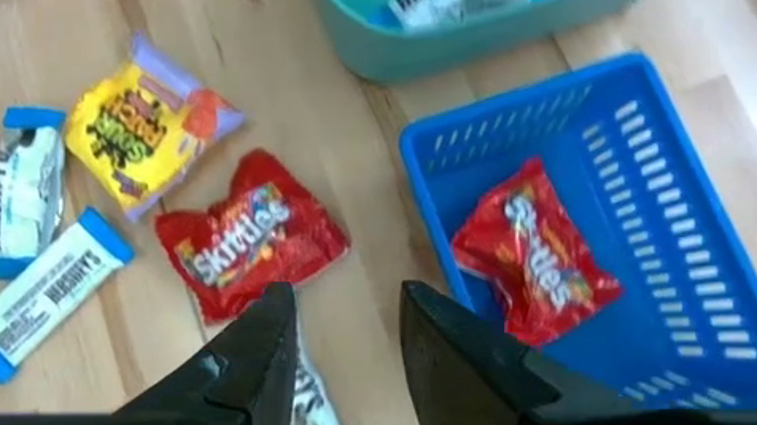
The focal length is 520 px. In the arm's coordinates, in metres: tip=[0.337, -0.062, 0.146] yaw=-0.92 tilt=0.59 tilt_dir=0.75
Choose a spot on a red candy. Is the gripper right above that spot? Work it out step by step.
Red candy: pixel (266, 237)
Spot straight below the gripper: (354, 329)
Offset right in the picture ≈ -0.041 m
Offset up in the picture ≈ 0.042 m
Picture right, in the arm's axes = (cos(yaw), sin(yaw)) = (cos(-0.92), sin(-0.92)) = (0.606, -0.796)
Picture up, in the arm's axes = (-sin(yaw), cos(yaw)) = (0.796, 0.606)
Move = offset right × picture right + offset up × picture up = -0.041 × (0.606, -0.796) + 0.042 × (0.796, 0.606) = (0.009, 0.058) m
New position = tip + move = (0.337, -0.062) + (0.009, 0.058) = (0.346, -0.004) m
Distance to move = √(0.009² + 0.058²) = 0.059 m
Lined up (within 0.02 m)? 0.059 ≥ 0.02, so no
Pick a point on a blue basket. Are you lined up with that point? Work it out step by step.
Blue basket: pixel (686, 346)
Spot straight below the gripper: (354, 329)
Offset right in the picture ≈ 0.151 m
Offset up in the picture ≈ -0.008 m
Picture right, in the arm's axes = (cos(yaw), sin(yaw)) = (cos(-0.92), sin(-0.92)) = (0.606, -0.796)
Picture up, in the arm's axes = (-sin(yaw), cos(yaw)) = (0.796, 0.606)
Move = offset right × picture right + offset up × picture up = 0.151 × (0.606, -0.796) + (-0.008) × (0.796, 0.606) = (0.085, -0.125) m
New position = tip + move = (0.337, -0.062) + (0.085, -0.125) = (0.422, -0.187) m
Distance to move = √(0.085² + (-0.125)²) = 0.151 m
Lined up (within 0.02 m)? 0.151 ≥ 0.02, so no
